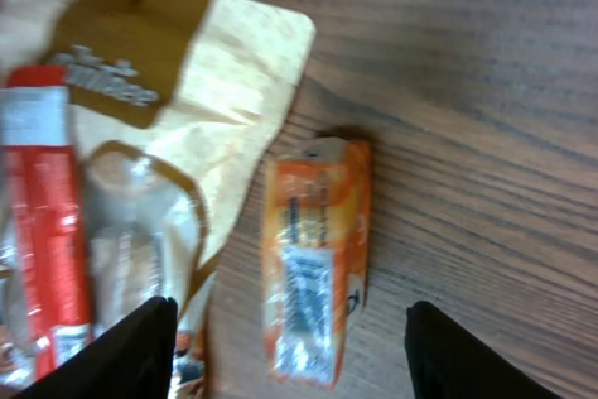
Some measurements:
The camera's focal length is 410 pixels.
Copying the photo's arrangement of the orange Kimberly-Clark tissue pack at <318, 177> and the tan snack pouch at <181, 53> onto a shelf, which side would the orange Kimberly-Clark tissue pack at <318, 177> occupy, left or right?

right

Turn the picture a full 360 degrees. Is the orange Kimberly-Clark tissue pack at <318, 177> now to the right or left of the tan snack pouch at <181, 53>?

right

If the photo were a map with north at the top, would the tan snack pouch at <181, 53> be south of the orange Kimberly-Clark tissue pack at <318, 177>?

no

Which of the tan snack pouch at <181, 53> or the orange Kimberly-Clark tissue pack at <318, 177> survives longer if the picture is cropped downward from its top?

the orange Kimberly-Clark tissue pack

